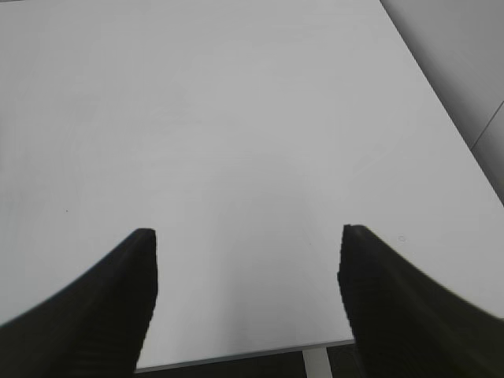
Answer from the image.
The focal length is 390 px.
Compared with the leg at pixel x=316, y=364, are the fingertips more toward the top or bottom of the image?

The fingertips are closer to the top edge than the leg at pixel x=316, y=364.

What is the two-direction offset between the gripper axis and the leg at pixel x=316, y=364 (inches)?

Shift 2 in right and 9 in down.

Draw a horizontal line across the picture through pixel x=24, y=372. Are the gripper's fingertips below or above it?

In the picture, the gripper's fingertips are above pixel x=24, y=372.

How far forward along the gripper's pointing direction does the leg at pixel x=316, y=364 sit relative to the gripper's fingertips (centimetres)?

About 14 cm along the axis.

